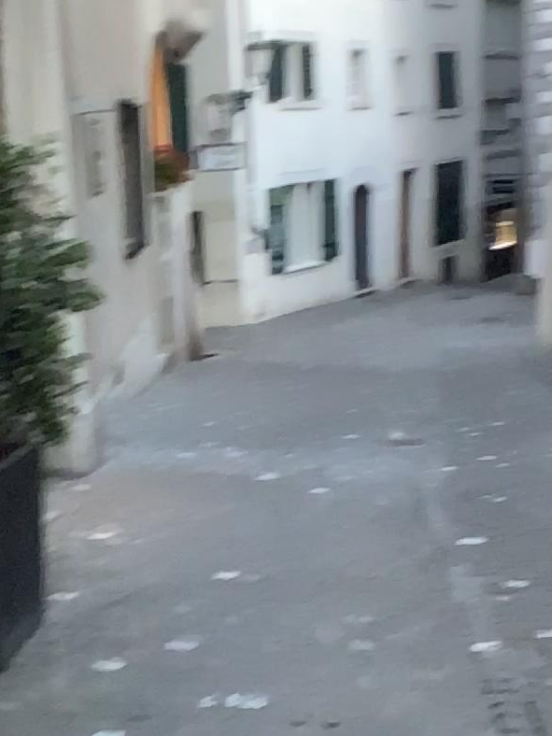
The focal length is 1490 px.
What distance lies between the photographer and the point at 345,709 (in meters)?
4.07

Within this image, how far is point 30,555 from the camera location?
15.0ft

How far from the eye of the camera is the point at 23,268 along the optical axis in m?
4.42

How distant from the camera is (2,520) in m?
4.43

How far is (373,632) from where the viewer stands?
15.6ft

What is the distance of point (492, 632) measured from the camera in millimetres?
4720

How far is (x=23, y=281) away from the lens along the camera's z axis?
441cm
